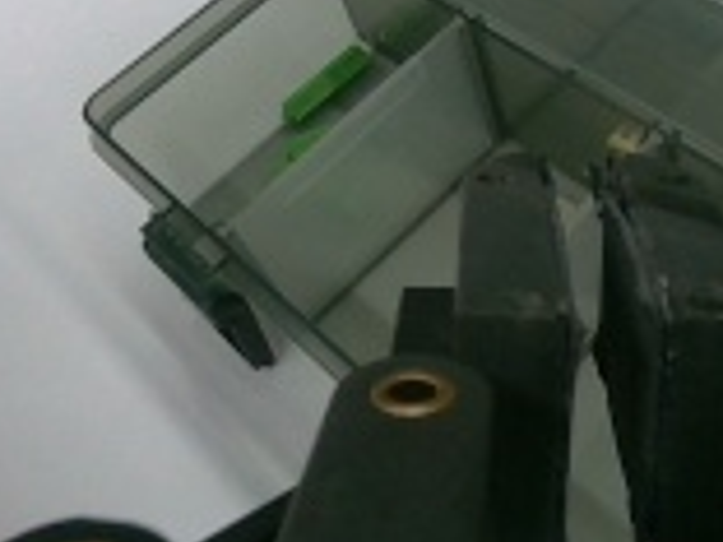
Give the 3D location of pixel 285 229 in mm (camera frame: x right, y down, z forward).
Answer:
(-14, -8, 192)

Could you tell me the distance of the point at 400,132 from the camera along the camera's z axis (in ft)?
0.65

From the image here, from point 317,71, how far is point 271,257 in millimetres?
67

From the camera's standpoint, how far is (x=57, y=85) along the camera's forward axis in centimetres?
27.7

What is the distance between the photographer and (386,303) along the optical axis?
8.30 inches

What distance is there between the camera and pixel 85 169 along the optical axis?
10.17 inches

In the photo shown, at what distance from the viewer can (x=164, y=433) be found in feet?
0.70

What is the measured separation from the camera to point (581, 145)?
0.20 m

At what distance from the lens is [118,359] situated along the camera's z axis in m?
0.23

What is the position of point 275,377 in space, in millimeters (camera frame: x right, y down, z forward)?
(-17, 21, 213)

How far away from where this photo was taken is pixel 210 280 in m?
0.19

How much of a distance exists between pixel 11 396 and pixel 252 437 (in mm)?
58

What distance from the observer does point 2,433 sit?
0.23 meters

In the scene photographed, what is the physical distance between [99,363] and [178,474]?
3.4 cm

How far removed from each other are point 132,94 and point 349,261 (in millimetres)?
55

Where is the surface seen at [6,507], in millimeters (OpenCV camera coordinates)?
(-69, 46, 217)
